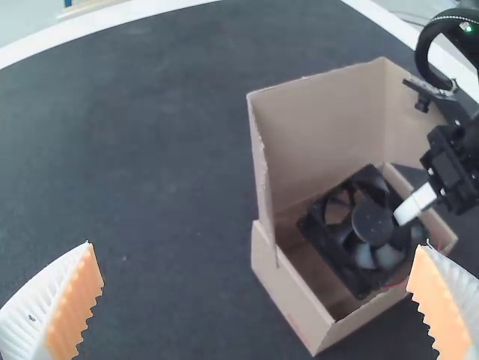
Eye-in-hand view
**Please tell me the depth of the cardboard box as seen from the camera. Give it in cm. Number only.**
37.2

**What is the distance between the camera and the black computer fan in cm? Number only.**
34.6

